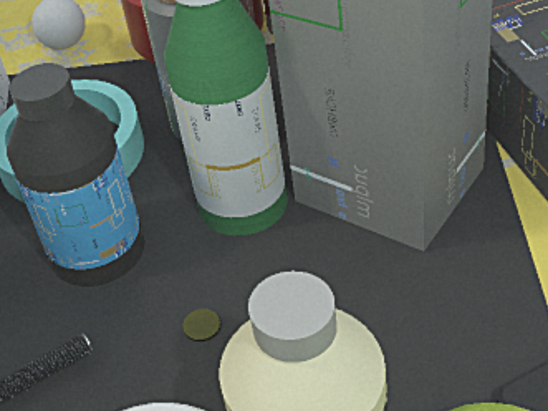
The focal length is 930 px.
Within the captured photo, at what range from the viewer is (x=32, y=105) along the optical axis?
17.08 inches

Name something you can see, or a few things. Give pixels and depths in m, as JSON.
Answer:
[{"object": "ball", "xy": [58, 22], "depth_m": 0.649}, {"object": "coin", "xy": [201, 325], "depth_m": 0.481}]

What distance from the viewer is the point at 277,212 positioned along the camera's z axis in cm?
52.7

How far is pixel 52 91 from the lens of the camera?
0.435 m

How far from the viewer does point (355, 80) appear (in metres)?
0.446

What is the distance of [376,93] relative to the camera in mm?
444

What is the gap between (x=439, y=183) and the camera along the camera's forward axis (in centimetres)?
48.8

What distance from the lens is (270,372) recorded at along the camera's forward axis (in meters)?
0.333

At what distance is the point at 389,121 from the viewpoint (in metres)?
0.452
